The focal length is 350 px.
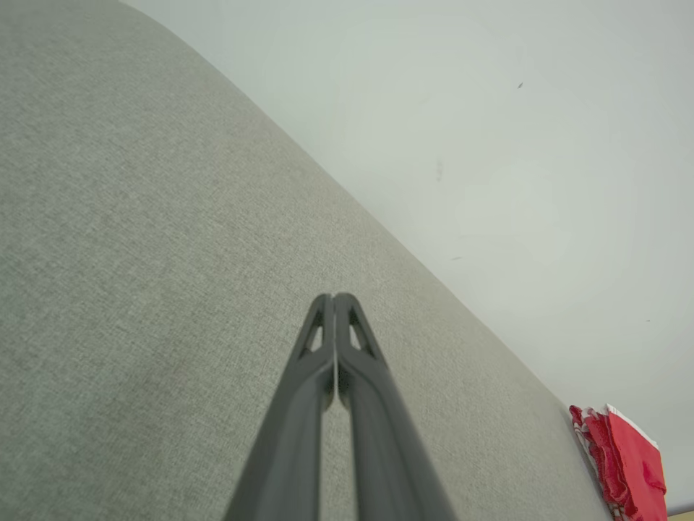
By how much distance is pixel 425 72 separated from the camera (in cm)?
54.4

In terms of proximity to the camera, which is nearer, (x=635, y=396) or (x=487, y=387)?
(x=487, y=387)

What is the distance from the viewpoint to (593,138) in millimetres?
576

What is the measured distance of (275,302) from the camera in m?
0.219

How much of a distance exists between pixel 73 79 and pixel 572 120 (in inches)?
25.14

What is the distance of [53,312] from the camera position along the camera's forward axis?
0.435ft

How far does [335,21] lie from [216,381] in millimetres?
539

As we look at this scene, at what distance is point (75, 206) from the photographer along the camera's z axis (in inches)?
6.46

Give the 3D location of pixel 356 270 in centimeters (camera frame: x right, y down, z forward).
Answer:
(0.8, 0.9, 31.4)

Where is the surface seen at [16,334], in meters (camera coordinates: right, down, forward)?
(-0.125, 0.028, 0.121)

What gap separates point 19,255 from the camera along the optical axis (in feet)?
0.444

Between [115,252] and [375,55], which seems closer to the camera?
[115,252]

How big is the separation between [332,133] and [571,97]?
1.204 feet

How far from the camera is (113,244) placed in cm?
16.6

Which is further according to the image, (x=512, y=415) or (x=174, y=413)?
(x=512, y=415)

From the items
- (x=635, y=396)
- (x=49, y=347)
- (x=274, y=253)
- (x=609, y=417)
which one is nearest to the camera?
(x=49, y=347)

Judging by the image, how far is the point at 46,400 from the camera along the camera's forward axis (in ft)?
0.384

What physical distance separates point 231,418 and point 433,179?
1.811 ft

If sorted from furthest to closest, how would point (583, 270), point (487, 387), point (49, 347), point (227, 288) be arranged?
point (583, 270) > point (487, 387) > point (227, 288) > point (49, 347)

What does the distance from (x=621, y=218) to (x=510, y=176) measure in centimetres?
22.1

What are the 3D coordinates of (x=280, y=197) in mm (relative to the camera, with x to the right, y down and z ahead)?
(-57, -54, 300)

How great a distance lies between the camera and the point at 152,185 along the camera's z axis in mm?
206
